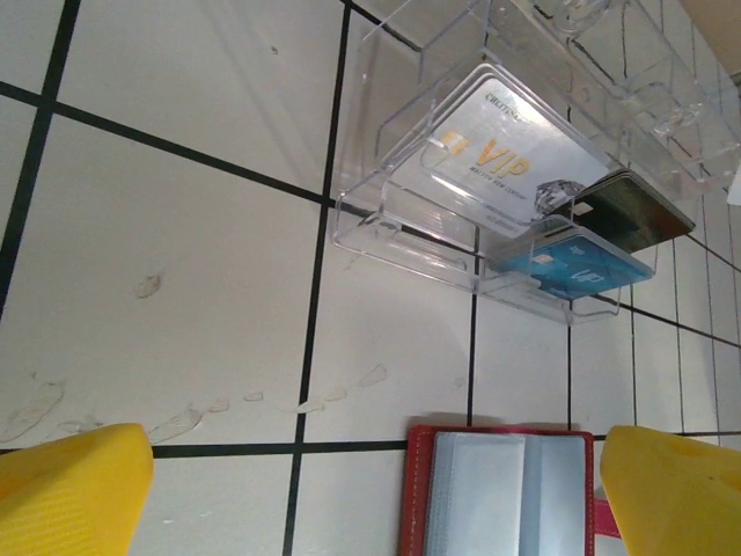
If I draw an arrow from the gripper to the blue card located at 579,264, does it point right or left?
Right.

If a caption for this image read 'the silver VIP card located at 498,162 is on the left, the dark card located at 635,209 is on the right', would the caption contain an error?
No.

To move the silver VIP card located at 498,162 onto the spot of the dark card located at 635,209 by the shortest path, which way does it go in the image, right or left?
Right.

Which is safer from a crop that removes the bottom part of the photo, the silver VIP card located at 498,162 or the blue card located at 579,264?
The silver VIP card.

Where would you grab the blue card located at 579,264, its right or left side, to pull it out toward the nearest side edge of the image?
Right.

